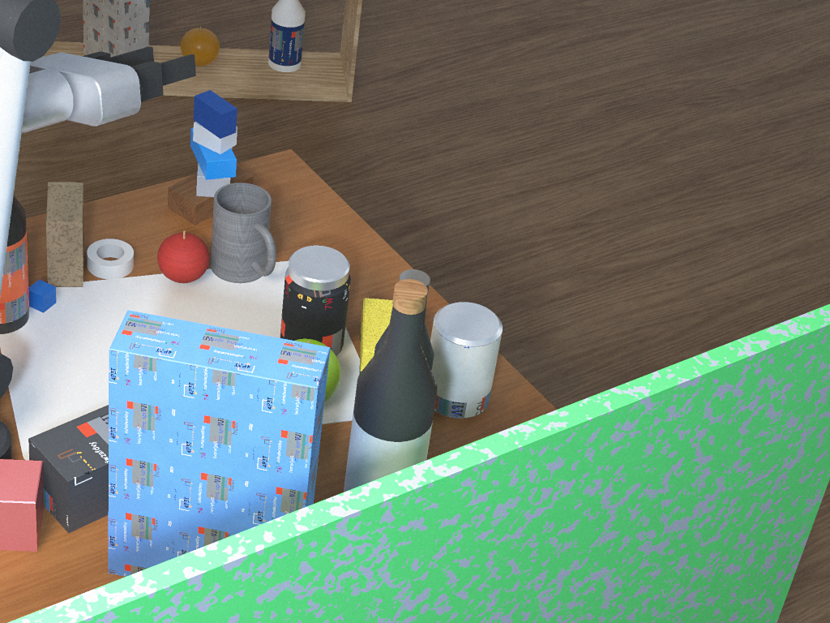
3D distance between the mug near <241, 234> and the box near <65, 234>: 0.7 ft
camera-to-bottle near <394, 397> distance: 5.1 ft
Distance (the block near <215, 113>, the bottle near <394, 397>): 1.9 ft
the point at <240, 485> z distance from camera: 4.9 ft
